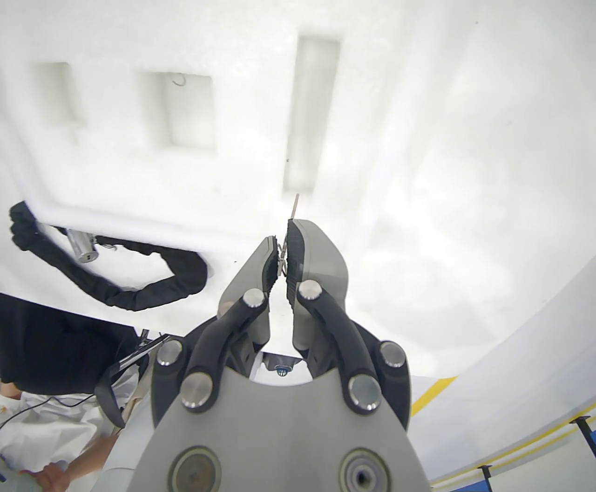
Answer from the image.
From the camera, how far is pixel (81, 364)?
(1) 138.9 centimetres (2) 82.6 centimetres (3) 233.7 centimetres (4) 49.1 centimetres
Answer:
4
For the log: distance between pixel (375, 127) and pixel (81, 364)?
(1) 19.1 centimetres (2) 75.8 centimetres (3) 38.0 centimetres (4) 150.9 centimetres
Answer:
2
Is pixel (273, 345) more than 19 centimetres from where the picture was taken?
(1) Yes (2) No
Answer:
1
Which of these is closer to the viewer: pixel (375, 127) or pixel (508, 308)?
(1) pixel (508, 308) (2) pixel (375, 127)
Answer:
2
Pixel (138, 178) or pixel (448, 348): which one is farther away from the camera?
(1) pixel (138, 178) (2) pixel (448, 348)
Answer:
2
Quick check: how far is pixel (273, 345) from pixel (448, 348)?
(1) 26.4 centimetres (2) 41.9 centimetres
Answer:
1
